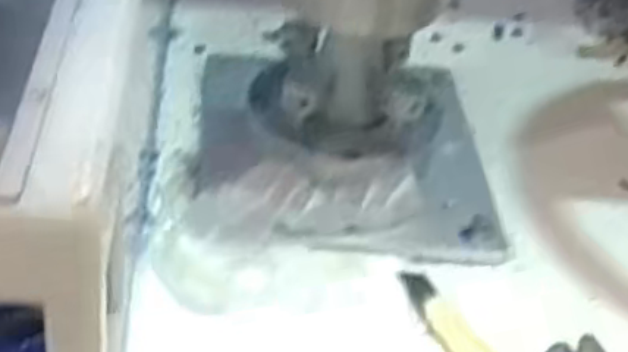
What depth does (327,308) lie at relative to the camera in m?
0.595

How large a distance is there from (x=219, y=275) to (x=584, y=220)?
0.908 ft

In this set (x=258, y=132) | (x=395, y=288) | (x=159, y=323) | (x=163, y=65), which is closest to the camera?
(x=159, y=323)

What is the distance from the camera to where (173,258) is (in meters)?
0.602

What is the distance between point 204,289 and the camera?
0.581 meters

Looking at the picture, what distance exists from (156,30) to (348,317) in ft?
1.202

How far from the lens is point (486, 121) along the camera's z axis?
790mm

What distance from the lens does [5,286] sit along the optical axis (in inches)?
16.25

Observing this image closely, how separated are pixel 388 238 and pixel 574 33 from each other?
1.251ft

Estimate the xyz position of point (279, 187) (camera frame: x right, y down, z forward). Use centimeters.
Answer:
(-2.3, 0.7, 62.5)

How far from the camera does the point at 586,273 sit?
2.215 feet

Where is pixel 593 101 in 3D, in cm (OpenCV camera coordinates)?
(23.3, -6.4, 83.2)

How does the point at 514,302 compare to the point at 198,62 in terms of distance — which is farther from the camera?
the point at 198,62

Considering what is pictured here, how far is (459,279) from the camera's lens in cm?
64.5

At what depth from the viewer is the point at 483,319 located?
0.616 meters

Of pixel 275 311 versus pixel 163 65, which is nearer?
pixel 275 311

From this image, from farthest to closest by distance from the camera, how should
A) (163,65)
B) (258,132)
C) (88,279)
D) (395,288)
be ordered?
(163,65), (258,132), (395,288), (88,279)

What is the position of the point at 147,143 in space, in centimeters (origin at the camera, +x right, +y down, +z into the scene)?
(-12.7, -2.5, 71.5)

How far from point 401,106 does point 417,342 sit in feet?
0.547

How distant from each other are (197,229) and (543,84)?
365 mm

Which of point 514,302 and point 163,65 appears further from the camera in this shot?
point 163,65

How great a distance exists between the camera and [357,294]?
1.991 feet

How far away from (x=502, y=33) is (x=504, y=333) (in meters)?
0.382
